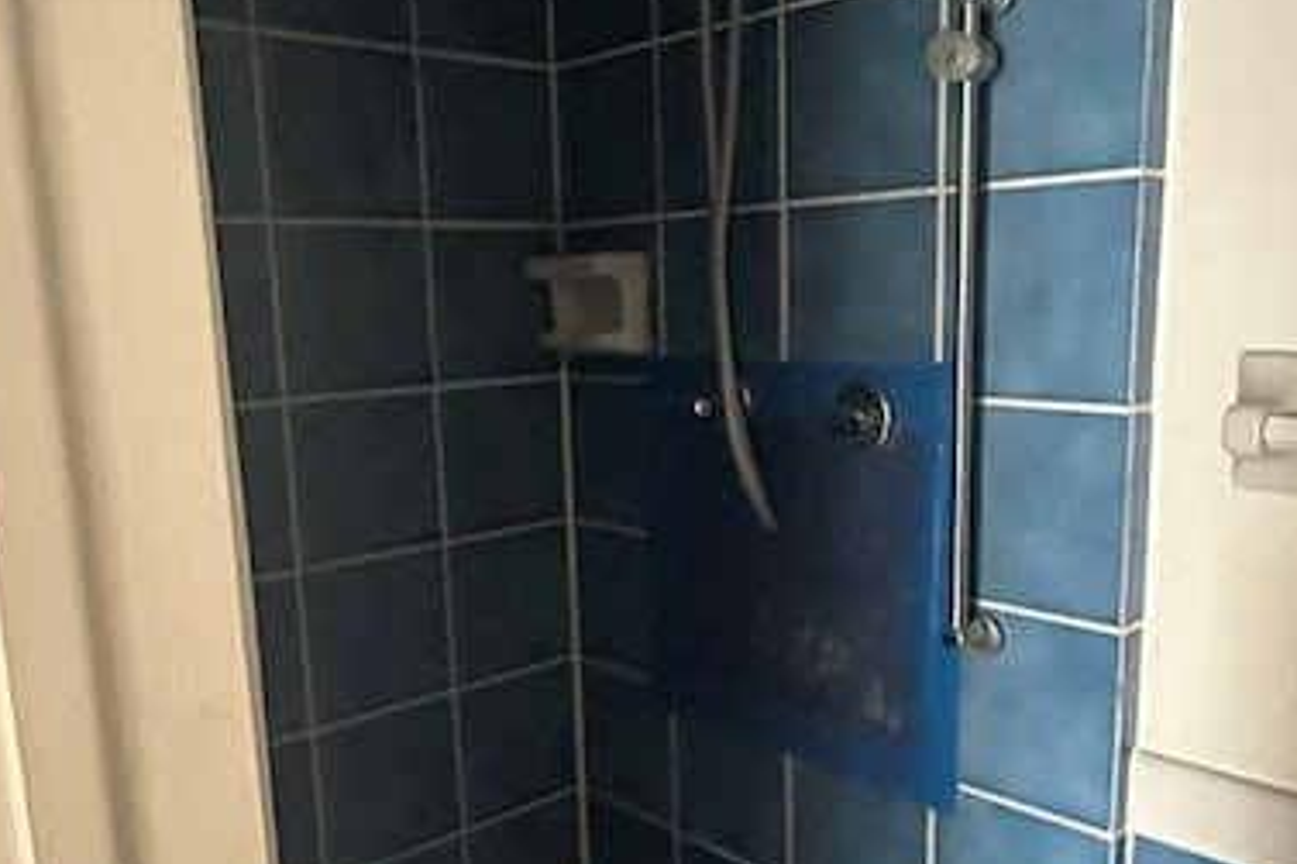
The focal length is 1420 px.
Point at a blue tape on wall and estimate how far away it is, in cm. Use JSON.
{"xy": [817, 573], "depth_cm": 125.1}
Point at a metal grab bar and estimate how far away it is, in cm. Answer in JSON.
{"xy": [965, 280], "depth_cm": 105.8}
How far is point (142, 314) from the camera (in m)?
0.50
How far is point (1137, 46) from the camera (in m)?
0.96
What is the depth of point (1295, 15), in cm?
91.0
